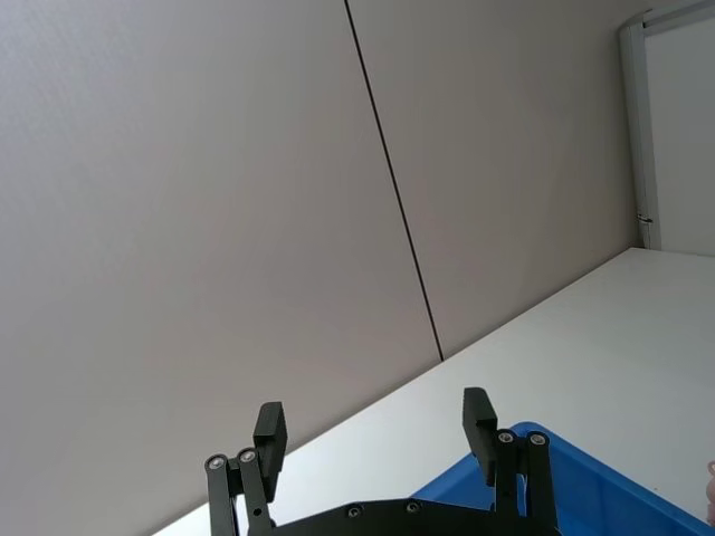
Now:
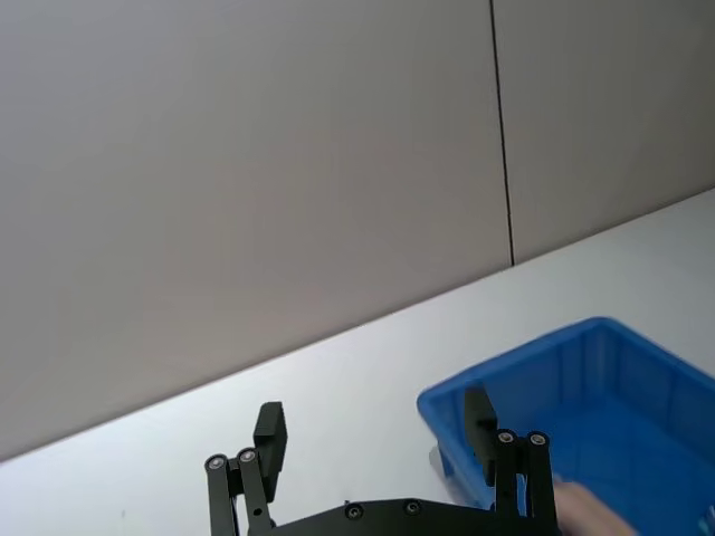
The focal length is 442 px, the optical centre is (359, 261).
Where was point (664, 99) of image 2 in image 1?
[548, 189]
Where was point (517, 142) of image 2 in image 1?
[425, 244]
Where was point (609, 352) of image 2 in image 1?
hidden
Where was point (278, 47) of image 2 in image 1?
[176, 188]
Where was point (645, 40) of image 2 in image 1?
[521, 143]
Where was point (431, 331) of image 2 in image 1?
[368, 449]
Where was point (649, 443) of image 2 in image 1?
out of view
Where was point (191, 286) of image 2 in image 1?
[98, 445]
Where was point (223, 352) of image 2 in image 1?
[142, 512]
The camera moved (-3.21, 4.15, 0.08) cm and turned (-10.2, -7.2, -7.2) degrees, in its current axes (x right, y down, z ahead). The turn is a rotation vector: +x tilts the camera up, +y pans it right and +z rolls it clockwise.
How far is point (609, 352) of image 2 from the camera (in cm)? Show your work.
Same point in image 1: hidden, so can't triangulate
Depth ≈ 35.6 cm
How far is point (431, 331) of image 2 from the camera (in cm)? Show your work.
Same point in image 1: (368, 449)
Lens distortion: small
Corrected for the turn = (368, 449) rotated by (10.2, 7.2, 7.2) degrees = (404, 366)
Parallax in y = 366 − 331 = 35 px
Pixels from centre = 366 − 261 = 105 px
Depth = (focal length × move down − pixels from centre × move ahead) ÷ parallax = (442 × 4.15 − 105 × 0.08) ÷ 35 = (1834.3 − 8.4) ÷ 35 = 1825.9 ÷ 35 = 52.2 cm
